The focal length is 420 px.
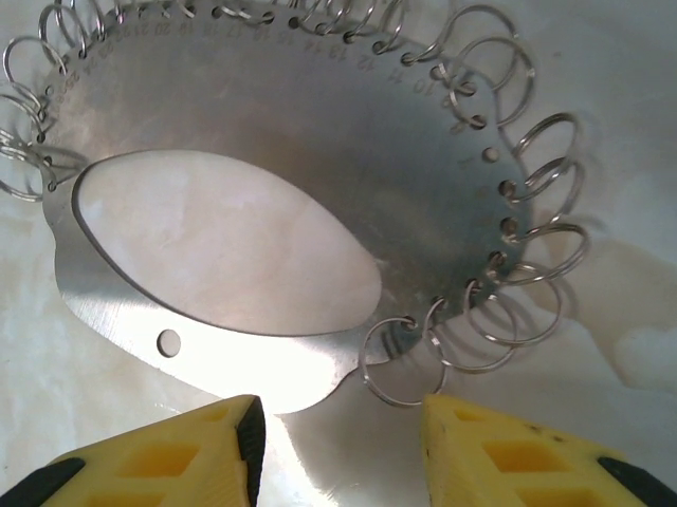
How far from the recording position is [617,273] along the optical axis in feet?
0.332

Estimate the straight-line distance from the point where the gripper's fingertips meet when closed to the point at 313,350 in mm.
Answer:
28

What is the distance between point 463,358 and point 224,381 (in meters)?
0.070

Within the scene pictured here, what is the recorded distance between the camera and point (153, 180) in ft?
0.459

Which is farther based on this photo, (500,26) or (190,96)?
(190,96)

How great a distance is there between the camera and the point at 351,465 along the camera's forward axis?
11.2 centimetres

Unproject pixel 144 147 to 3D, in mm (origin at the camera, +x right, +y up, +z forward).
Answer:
(-67, 38, 142)

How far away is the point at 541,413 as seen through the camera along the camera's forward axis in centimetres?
10.2

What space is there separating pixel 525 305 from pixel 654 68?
0.224ft

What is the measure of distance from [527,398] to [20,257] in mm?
175

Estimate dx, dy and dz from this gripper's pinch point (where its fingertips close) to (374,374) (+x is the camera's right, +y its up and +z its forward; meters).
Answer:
(0.009, 0.003, 0.020)

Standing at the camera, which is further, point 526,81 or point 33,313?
point 33,313

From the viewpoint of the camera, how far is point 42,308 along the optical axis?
0.478 ft

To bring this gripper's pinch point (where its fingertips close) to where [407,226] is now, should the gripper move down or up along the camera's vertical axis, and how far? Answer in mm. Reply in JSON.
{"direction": "up", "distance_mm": 44}

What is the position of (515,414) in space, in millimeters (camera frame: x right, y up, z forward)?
(44, -39, 103)

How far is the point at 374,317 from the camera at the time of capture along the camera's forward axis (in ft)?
0.378

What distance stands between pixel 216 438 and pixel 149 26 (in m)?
0.146

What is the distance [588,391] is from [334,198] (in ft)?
0.271

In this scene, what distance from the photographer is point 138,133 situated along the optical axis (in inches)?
5.66

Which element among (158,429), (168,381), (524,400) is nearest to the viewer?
(158,429)

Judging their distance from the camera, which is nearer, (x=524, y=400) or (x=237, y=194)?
(x=524, y=400)

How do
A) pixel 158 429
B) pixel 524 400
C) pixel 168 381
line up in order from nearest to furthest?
pixel 158 429, pixel 524 400, pixel 168 381

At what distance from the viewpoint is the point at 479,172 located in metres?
0.112

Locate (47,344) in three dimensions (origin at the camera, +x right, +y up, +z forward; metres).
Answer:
(-0.102, -0.030, 0.143)

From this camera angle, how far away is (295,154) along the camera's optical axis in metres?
0.127

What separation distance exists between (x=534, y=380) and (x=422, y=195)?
0.183ft

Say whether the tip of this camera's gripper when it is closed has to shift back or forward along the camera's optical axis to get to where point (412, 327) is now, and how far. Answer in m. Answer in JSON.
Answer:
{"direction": "forward", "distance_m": 0.019}
